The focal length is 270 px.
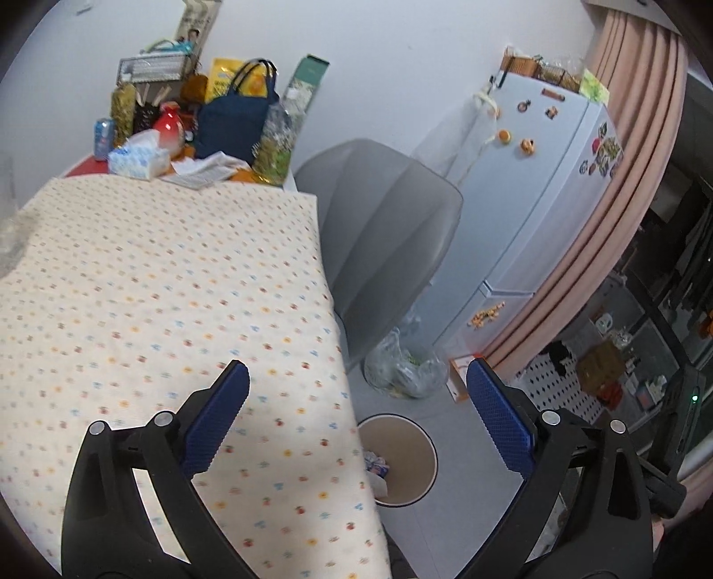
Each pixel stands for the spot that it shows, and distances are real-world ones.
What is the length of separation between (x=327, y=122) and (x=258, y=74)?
372 millimetres

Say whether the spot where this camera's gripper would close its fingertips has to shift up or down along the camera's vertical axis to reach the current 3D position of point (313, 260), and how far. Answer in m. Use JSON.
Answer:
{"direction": "up", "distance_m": 0.075}

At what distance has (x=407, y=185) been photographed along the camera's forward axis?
2.174 feet

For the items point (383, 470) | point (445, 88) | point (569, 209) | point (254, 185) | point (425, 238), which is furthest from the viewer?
point (445, 88)

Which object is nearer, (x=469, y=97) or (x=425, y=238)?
(x=425, y=238)

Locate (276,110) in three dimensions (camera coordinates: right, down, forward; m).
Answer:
(-0.173, -0.380, 0.488)

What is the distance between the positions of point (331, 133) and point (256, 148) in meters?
0.450

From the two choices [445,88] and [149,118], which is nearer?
[149,118]

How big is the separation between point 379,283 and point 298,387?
43.5cm

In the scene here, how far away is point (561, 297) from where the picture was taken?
1050mm

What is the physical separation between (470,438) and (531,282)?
799 millimetres

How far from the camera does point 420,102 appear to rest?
0.918 metres

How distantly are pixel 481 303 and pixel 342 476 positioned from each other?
0.953m

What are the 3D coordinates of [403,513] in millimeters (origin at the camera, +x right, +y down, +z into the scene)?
(177, 853, 749)

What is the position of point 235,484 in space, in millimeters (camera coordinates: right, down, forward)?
(-100, 166, 168)

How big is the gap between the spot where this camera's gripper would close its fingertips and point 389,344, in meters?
0.993

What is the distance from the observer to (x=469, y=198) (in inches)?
41.01

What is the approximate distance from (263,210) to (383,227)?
316 millimetres

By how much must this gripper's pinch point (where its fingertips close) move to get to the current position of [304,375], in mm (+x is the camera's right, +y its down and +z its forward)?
(-55, 61, 148)

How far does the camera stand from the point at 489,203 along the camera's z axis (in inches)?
37.55

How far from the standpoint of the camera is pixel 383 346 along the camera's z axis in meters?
1.101

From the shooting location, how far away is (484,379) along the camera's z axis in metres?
0.094

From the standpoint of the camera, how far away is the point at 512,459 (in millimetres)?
65

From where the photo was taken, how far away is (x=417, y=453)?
617 mm

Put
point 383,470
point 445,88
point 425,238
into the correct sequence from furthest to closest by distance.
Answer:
point 445,88, point 383,470, point 425,238

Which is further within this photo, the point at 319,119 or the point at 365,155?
the point at 319,119

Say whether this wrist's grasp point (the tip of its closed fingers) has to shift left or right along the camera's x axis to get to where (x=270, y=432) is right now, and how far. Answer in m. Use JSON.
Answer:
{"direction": "left", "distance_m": 0.078}
